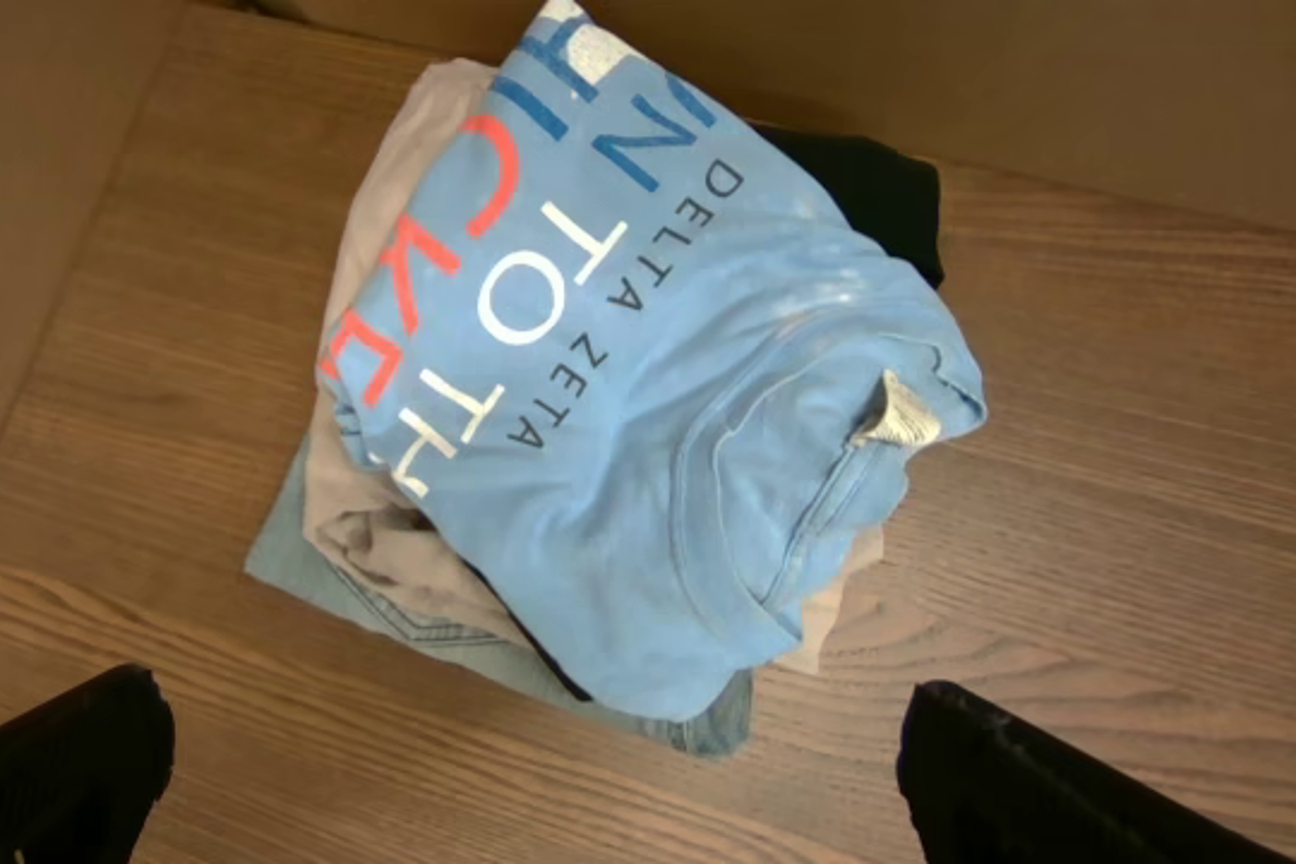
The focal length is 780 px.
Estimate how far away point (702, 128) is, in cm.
31.5
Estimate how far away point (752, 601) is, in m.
0.302
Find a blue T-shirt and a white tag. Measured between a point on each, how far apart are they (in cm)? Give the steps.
Blue T-shirt: at (646, 373), depth ≈ 31.6 cm
White tag: at (908, 428), depth ≈ 28.6 cm
Offset in the image plane ≈ 9.5 cm
Depth offset = 31.6 − 28.6 = 3.0 cm
Total distance = √(offset in the image plane² + depth offset²) = √(9.5² + 3.0²) = 10.0 cm
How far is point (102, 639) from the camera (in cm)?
43.3
